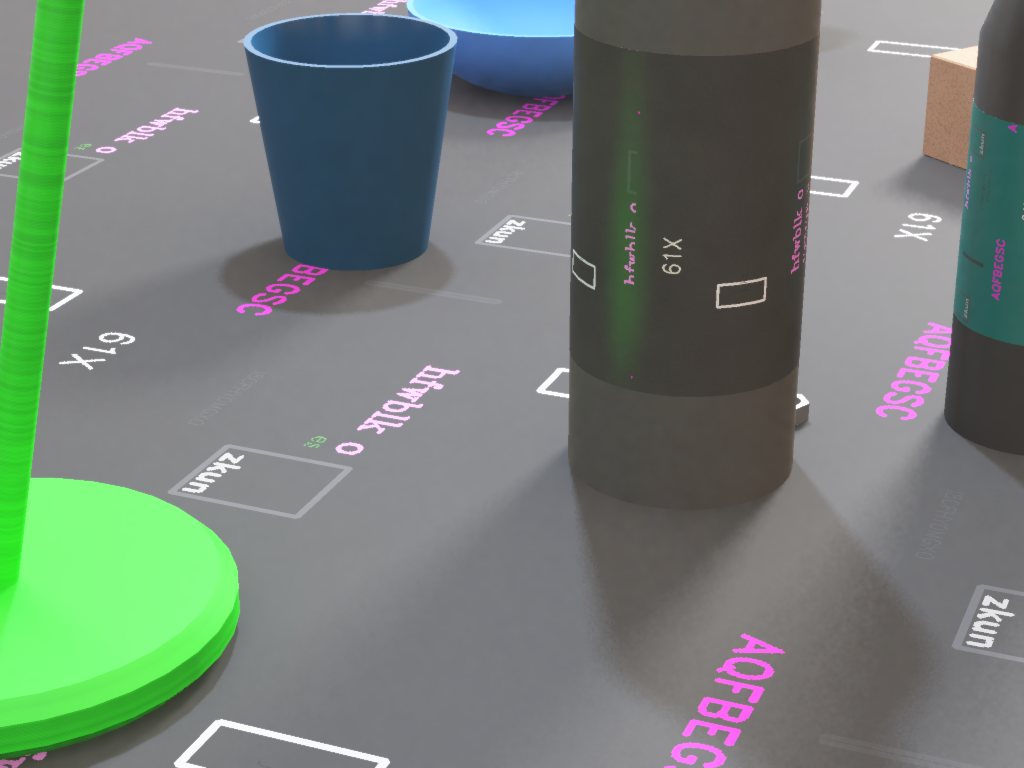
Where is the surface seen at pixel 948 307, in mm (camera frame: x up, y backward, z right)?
(31, -848, 174)

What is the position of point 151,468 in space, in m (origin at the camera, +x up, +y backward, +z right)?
(-0.028, -0.712, -0.121)

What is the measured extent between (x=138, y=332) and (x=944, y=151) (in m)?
0.41

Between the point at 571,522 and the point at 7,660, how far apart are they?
192 millimetres

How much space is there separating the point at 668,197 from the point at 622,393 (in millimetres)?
69

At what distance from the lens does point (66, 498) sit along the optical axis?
2.140 ft

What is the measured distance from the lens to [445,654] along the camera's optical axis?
60.3 centimetres

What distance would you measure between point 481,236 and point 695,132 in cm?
29.6

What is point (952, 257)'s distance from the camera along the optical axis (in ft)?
2.95

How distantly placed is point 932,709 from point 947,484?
0.14m

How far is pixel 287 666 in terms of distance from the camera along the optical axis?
0.60 m

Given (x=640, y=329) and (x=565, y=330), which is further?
(x=565, y=330)

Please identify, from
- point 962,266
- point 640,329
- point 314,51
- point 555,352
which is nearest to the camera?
point 640,329

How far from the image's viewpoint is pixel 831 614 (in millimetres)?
625

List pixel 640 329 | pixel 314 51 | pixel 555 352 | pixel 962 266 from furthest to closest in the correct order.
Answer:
1. pixel 314 51
2. pixel 555 352
3. pixel 962 266
4. pixel 640 329

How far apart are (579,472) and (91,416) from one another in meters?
0.18

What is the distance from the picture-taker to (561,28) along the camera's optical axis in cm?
119.0

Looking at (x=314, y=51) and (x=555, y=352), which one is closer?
(x=555, y=352)

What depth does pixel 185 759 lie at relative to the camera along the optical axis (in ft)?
1.82

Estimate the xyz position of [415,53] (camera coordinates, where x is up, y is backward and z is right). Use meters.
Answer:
(0.141, -0.908, -0.041)

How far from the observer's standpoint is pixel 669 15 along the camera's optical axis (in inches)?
24.49

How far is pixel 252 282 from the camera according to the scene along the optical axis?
2.857ft

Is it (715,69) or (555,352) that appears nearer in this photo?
(715,69)
